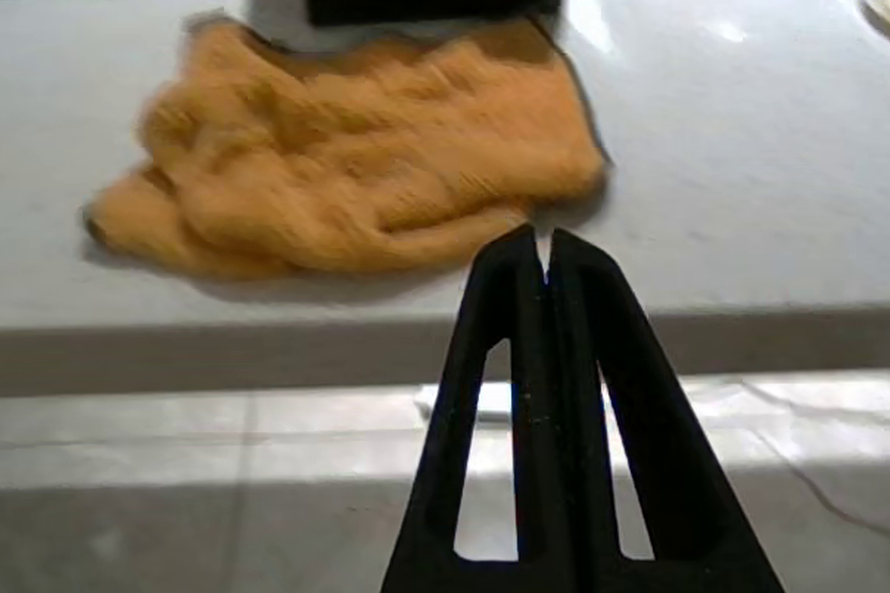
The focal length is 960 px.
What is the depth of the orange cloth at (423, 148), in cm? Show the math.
Real span ≈ 17.8 cm
Opposite edges: (147, 150), (595, 148)
Span in the image = √((595 − 147)² + (150 − 148)²) = 448 px
Depth = focal length × real span / span in the image = 960 × 17.8 / 448 = 38.1 cm
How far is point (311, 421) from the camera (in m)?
1.532
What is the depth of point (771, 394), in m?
1.496
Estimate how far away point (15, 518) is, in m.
1.422
